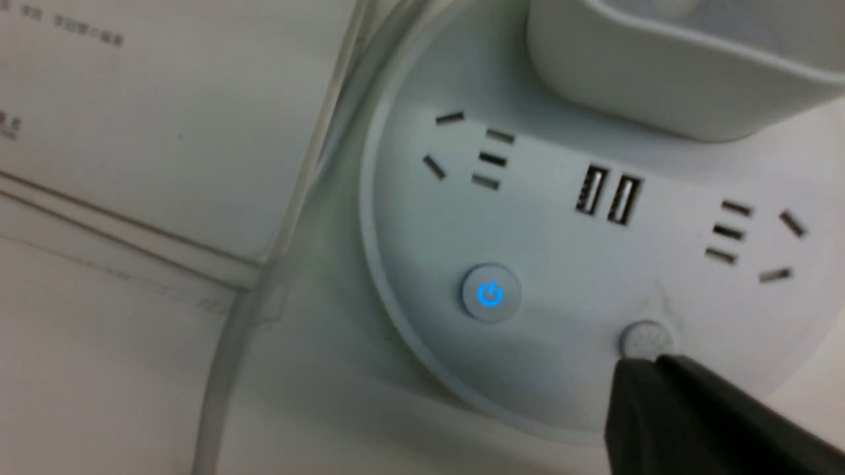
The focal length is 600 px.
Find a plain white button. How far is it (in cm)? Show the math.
Pixel: (645, 339)
Edges: (619, 340), (673, 340)
Size in the image = 673 − 619 = 54 px
True size ≈ 1.4 cm
Depth = focal length × true size ÷ size in the image = 600 × 1.4 ÷ 54 = 15.6 cm
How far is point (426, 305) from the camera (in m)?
0.162
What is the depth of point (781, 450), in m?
0.079
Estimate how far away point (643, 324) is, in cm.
15.5
